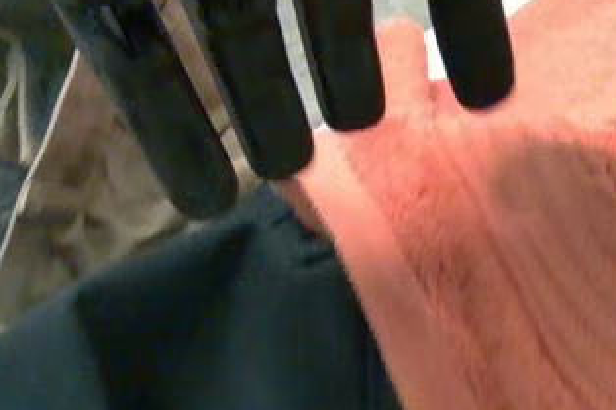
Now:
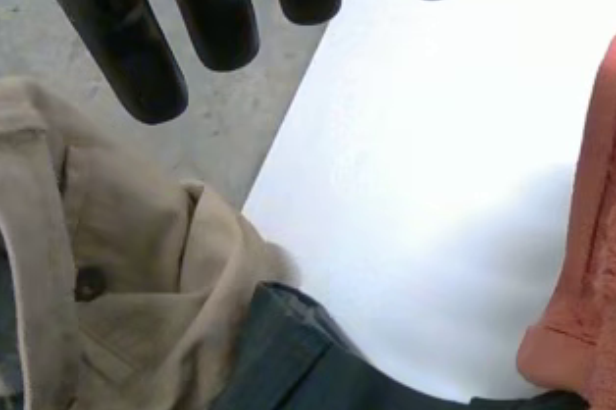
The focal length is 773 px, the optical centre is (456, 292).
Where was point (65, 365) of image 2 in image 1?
[85, 152]
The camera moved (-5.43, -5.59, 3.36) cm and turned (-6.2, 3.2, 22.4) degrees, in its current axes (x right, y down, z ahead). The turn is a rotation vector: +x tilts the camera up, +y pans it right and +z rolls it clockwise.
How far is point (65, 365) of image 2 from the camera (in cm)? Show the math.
Match in image 1: (85, 152)
Lens distortion: small
Corrected for the turn = (85, 152) rotated by (6.2, -3.2, -22.4) degrees = (-18, 230)
Parallax in y = 230 - 365 = -135 px
Pixels from centre = 230 - 292 = -62 px
Depth = (focal length * move down - pixels from centre * move ahead) / parallax = (773 * (-5.59) - (-62) * 3.36) / (-135) = (-4321.07 - (-208.32)) / (-135) = -4112.75 / (-135) = 30.5 cm
